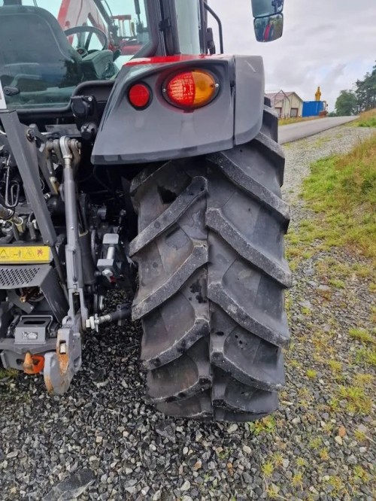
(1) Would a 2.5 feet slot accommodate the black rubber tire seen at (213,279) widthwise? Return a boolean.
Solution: True
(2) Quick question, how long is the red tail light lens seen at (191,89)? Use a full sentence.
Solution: The estimate for the length of the red tail light lens seen at (191,89) is 0.6 feet.
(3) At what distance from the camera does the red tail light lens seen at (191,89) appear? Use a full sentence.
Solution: From the lens, the red tail light lens seen at (191,89) is about 6.1 feet away.
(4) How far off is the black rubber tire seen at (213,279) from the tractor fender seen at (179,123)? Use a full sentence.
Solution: Measured point to point, the tractor fender seen at (179,123) and the black rubber tire seen at (213,279) are 1.9 feet apart.
